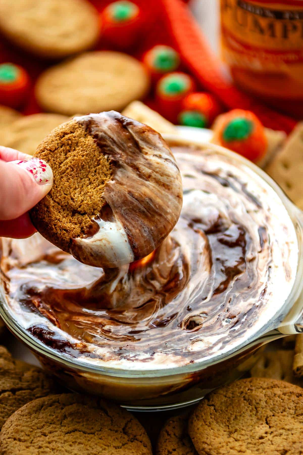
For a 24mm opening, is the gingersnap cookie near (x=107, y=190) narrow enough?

Nope.

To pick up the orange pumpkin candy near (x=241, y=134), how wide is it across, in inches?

0.7in.

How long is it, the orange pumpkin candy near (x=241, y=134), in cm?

2.5cm.

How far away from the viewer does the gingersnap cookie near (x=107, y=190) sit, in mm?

237mm.

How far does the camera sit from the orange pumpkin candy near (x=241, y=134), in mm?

335mm.

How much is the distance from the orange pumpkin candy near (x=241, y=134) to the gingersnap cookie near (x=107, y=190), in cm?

11.4cm.

